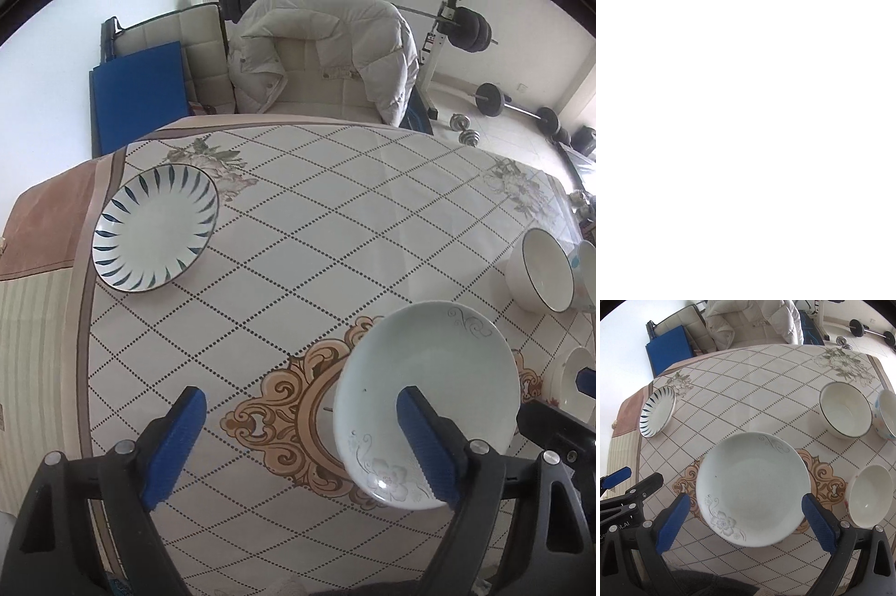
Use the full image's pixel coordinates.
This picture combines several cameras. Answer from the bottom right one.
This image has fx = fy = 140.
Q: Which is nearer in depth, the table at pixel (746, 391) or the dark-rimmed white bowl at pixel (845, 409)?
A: the dark-rimmed white bowl
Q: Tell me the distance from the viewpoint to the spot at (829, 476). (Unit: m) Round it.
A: 0.24 m
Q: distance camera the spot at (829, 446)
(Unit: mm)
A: 248 mm
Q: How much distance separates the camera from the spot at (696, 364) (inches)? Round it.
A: 16 in
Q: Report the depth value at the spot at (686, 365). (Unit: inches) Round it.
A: 16 in
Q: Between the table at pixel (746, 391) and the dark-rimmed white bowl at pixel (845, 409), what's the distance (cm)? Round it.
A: 24 cm
